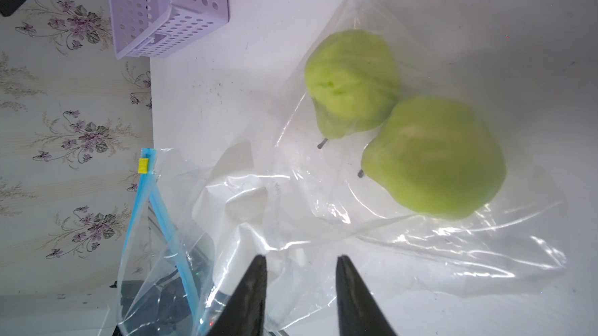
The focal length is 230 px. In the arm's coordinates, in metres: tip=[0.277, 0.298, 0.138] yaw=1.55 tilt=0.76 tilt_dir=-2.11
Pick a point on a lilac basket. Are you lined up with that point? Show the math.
Lilac basket: at (170, 4)
Where the gripper would land, going straight down: (394, 189)
Error right in the picture ≈ -0.230 m
Error up in the picture ≈ 0.173 m
Picture right, in the arm's axes = (cos(yaw), sin(yaw)) = (cos(1.55), sin(1.55)) = (0.021, 1.000)
Picture up, in the arm's axes = (-sin(yaw), cos(yaw)) = (-1.000, 0.021)
Move = error right × picture right + error up × picture up = -0.230 × (0.021, 1.000) + 0.173 × (-1.000, 0.021) = (-0.178, -0.226) m
Goal = tip + move = (0.277, 0.298) + (-0.178, -0.226) = (0.099, 0.072) m
Length of the move = √((-0.178)² + (-0.226)²) = 0.288 m
Lined up (within 0.02 m)? 0.288 ≥ 0.02, so no
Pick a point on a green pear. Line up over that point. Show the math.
Green pear: at (433, 157)
Where the gripper would land, going straight down: (394, 189)
Error right in the picture ≈ 0.035 m
Error up in the picture ≈ 0.039 m
Picture right, in the arm's axes = (cos(yaw), sin(yaw)) = (cos(1.55), sin(1.55)) = (0.021, 1.000)
Picture up, in the arm's axes = (-sin(yaw), cos(yaw)) = (-1.000, 0.021)
Move = error right × picture right + error up × picture up = 0.035 × (0.021, 1.000) + 0.039 × (-1.000, 0.021) = (-0.038, 0.036) m
Goal = tip + move = (0.277, 0.298) + (-0.038, 0.036) = (0.239, 0.334) m
Length of the move = √((-0.038)² + 0.036²) = 0.052 m
Lined up before the move (within 0.02 m)? 0.052 ≥ 0.02, so no
